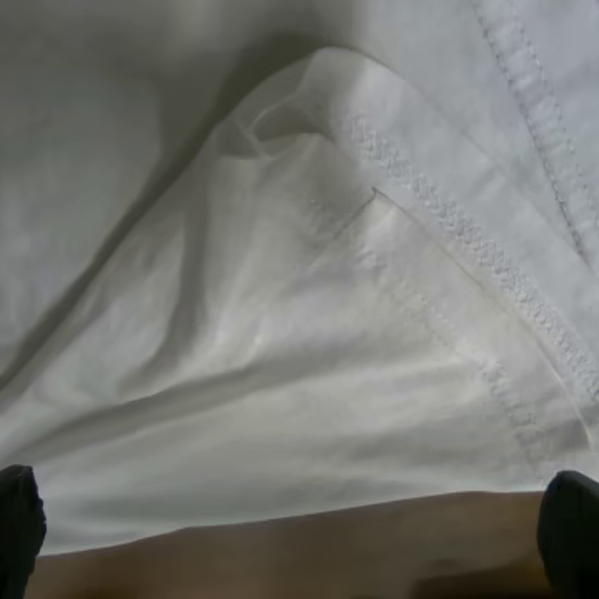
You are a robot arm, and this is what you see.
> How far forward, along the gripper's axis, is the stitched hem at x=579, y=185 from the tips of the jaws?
5 centimeters.
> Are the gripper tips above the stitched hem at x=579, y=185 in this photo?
No.
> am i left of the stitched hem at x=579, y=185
Yes.
